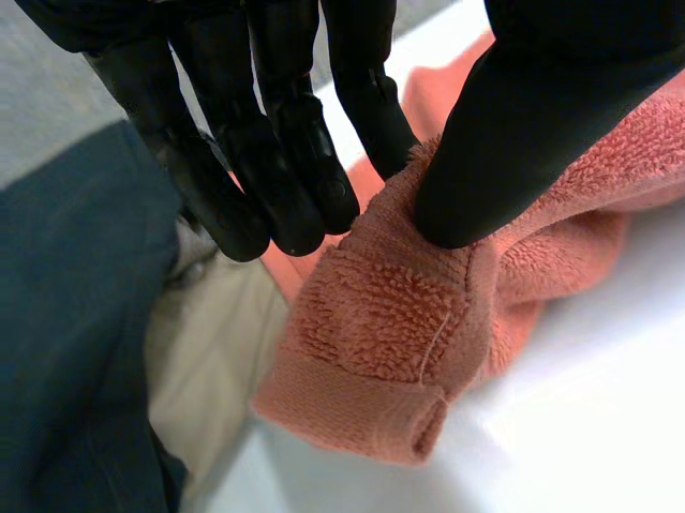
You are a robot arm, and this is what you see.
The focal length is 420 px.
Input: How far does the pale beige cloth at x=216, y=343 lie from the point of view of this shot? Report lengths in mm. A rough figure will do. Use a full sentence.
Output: Seen from the camera, the pale beige cloth at x=216, y=343 lies at a depth of 245 millimetres.
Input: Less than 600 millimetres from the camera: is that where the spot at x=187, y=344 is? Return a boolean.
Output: True
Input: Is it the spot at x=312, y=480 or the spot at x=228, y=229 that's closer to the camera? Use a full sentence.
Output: Out of the spot at x=312, y=480 and the spot at x=228, y=229, closest to the camera is the spot at x=228, y=229.
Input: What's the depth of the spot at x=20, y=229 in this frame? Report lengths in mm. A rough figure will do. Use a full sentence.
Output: From where the picture was taken, the spot at x=20, y=229 is about 257 millimetres away.
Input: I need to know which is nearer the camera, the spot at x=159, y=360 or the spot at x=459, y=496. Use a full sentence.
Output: In this photo, of the spot at x=159, y=360 and the spot at x=459, y=496, the one closer to the camera is the spot at x=459, y=496.
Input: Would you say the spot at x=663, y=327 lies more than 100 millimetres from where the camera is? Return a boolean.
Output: True
